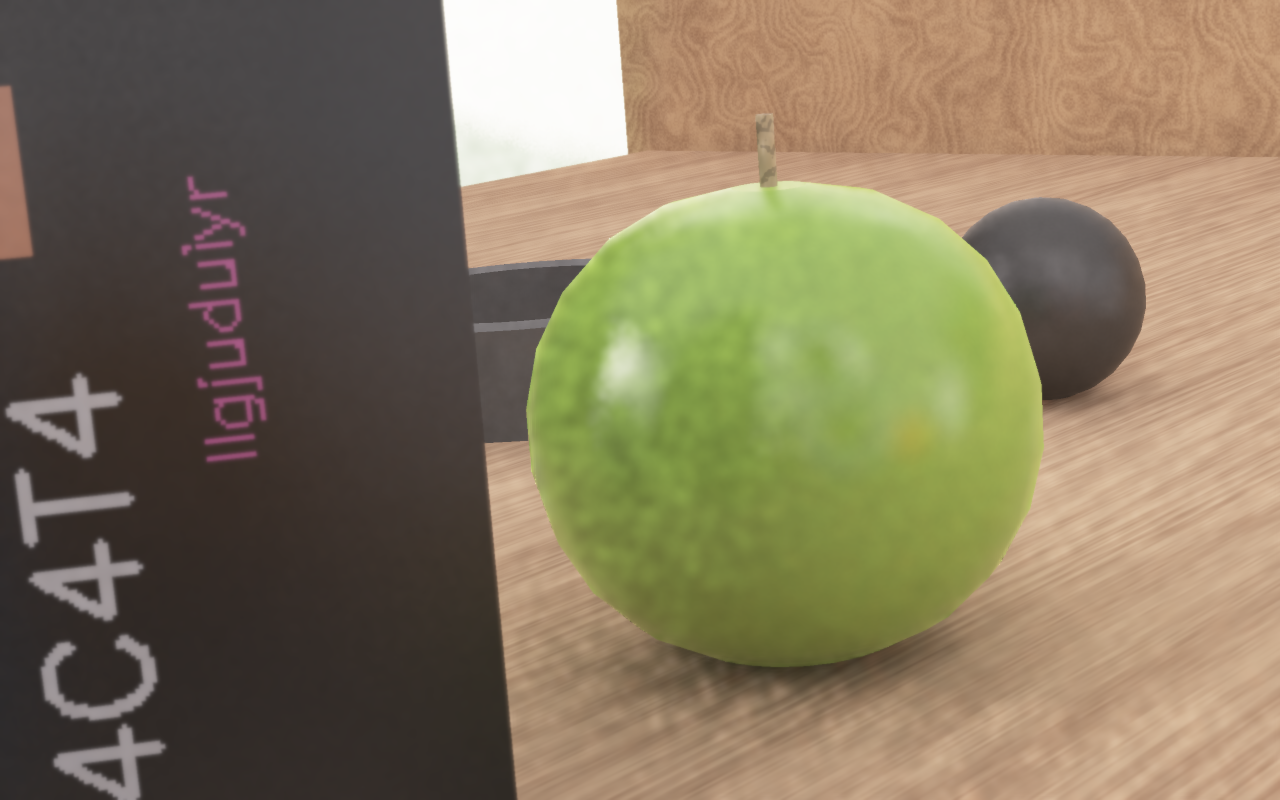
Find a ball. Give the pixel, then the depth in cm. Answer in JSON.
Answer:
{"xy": [1066, 287], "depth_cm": 46.2}

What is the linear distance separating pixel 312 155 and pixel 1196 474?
28.4 centimetres

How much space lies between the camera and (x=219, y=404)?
0.165m

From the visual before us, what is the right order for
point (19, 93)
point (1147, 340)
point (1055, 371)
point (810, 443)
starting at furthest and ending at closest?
point (1147, 340), point (1055, 371), point (810, 443), point (19, 93)

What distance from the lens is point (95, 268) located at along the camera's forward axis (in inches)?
6.35

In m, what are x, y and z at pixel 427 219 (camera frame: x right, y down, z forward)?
(-0.015, -0.013, 0.165)

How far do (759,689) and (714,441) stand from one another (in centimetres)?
4.4

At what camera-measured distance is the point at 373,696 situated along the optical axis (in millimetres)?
171

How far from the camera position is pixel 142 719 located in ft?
0.551

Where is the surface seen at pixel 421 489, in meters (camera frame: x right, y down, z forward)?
(-0.016, 0.007, 0.169)

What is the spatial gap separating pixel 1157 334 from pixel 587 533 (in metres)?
0.270

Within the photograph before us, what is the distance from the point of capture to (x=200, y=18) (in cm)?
15.9

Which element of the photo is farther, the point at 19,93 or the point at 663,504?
the point at 663,504

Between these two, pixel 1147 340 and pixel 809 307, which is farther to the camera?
pixel 1147 340

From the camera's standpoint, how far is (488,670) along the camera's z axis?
0.565 feet

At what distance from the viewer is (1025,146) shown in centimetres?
93.1

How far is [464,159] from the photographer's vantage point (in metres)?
3.180
